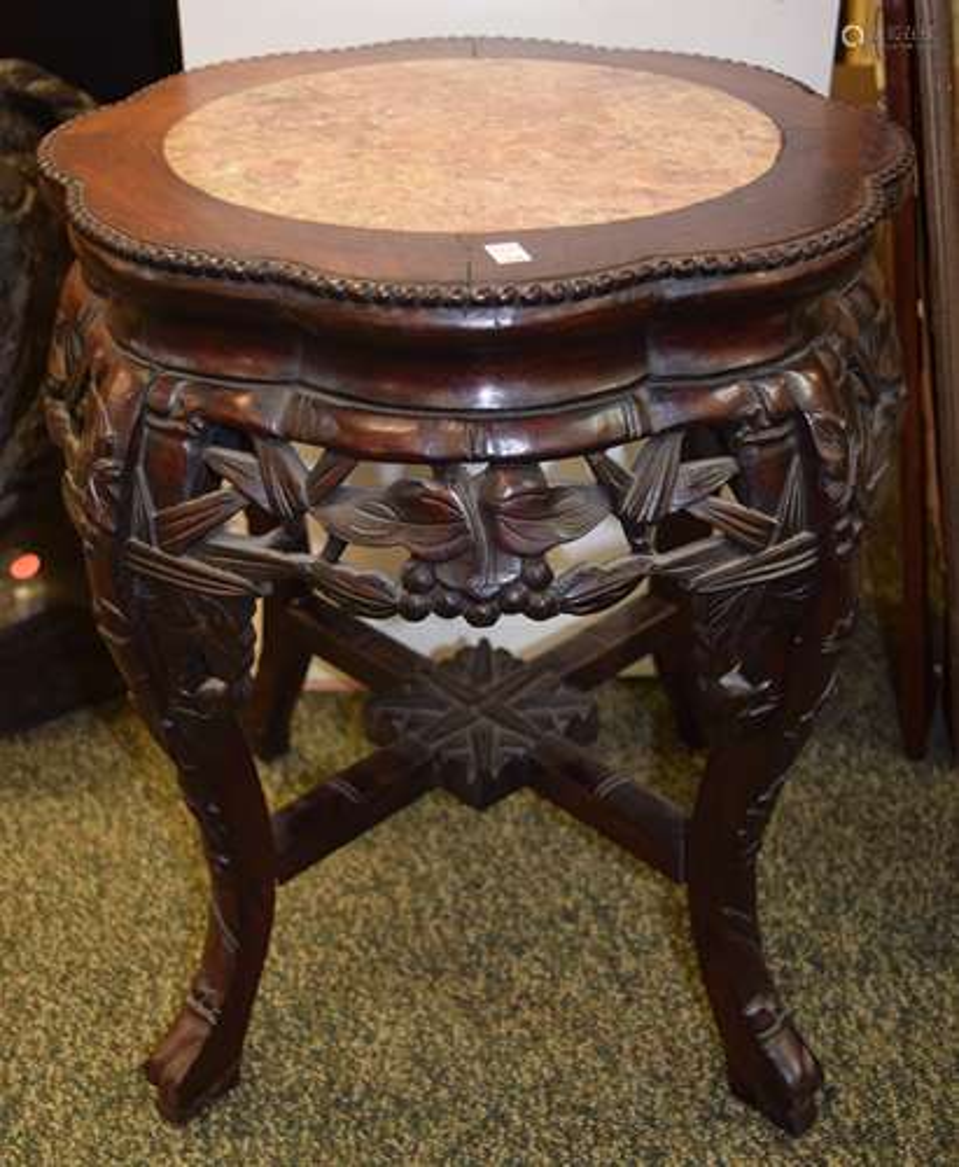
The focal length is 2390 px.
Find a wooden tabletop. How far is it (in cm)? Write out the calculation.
Location: (477, 173)
Endpoints: (50, 173), (904, 166)
Apparent span = √((904 − 50)² + (173 − 166)²) = 854 px
Real span ≈ 44.3 cm
Depth = focal length × real span / apparent span = 2390 × 44.3 / 854 = 124.0 cm
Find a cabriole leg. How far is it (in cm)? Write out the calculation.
Location: (780, 682)
Endpoints: (731, 1081), (836, 304)
Apparent span = √((836 − 731)² + (1081 − 304)²) = 784 px
Real span ≈ 40.8 cm
Depth = focal length × real span / apparent span = 2390 × 40.8 / 784 = 124.4 cm
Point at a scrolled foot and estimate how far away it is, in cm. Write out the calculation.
Location: (192, 1060)
Endpoints: (178, 1123), (206, 990)
Apparent span = √((206 − 178)² + (1123 − 990)²) = 136 px
Real span ≈ 8.1 cm
Depth = focal length × real span / apparent span = 2390 × 8.1 / 136 = 142.3 cm
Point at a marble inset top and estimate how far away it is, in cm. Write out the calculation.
Location: (472, 143)
Endpoints: (164, 148), (780, 143)
Apparent span = √((780 − 164)² + (148 − 143)²) = 616 px
Real span ≈ 32.9 cm
Depth = focal length × real span / apparent span = 2390 × 32.9 / 616 = 127.6 cm
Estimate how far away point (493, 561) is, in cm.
114.4
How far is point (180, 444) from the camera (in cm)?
117.2
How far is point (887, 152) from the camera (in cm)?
126.2
